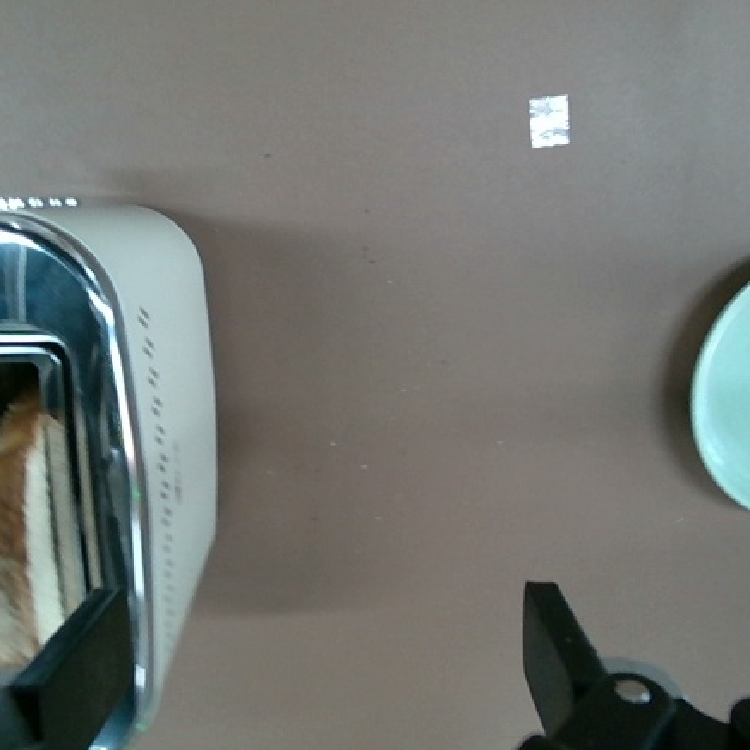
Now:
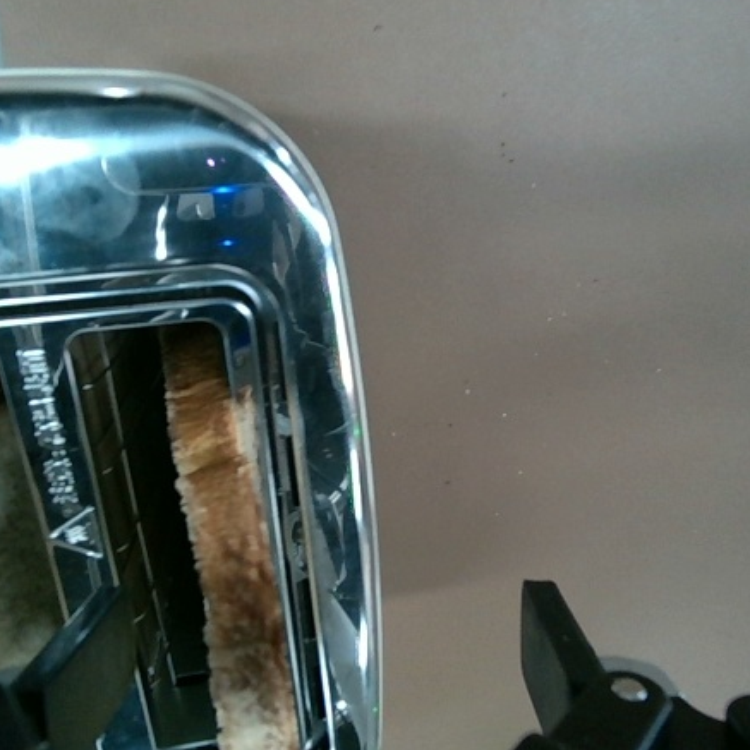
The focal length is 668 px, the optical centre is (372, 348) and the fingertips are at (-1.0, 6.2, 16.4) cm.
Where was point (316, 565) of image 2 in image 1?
[90, 524]
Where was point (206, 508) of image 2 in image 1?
out of view
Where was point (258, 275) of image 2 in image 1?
[60, 337]
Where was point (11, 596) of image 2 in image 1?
out of view
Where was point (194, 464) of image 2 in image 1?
[3, 450]
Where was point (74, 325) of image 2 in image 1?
out of view
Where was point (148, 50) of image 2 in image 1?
[96, 163]
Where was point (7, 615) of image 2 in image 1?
out of view
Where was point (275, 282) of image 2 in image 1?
[71, 342]
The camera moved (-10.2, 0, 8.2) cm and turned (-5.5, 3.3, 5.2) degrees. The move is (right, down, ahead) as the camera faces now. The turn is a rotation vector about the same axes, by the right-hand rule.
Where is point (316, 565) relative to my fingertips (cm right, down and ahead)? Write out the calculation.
Same point in image 1: (90, 524)
Lens distortion: small
With the camera's turn undone = (90, 524) rotated by (5.5, -3.3, -5.2) degrees = (65, 487)
Shift in x = 65 - 316 = -251 px
Pixels from centre = 65 - 372 = -307 px
Depth = (focal length · move right - pixels from centre · move ahead) / shift = (668 · (-10.2) - (-307) · 8.2) / (-251) = (-6813.6 - (-2517.4)) / (-251) = -4296.2 / (-251) = 17.1 cm
Right of the camera = (x - centre x) · depth / focal length = (316 - 372) · 17.1 / 668 = -1.4 cm
Down from the camera = (y - centre y) · depth / focal length = (565 - 348) · 17.1 / 668 = 5.6 cm
Offset = (right, down, depth) - fingertips = (-1.4, 5.6, 17.1) - (-1.0, 6.2, 16.4) = (-0.4, -0.6, 0.7) cm
Between the fingers? maybe
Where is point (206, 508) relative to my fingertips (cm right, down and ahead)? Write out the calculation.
Same point in image 1: out of view, so can't triangulate
Depth by eye ≈ 16.3 cm
Right of the camera = (x - centre x) · depth / focal length = (206 - 372) · 16.3 / 668 = -4.1 cm
Down from the camera = (y - centre y) · depth / focal length = (508 - 348) · 16.3 / 668 = 3.9 cm
Offset = (right, down, depth) - fingertips = (-4.1, 3.9, 16.3) - (-1.0, 6.2, 16.4) = (-3.1, -2.3, -0.1) cm
Between the fingers? no
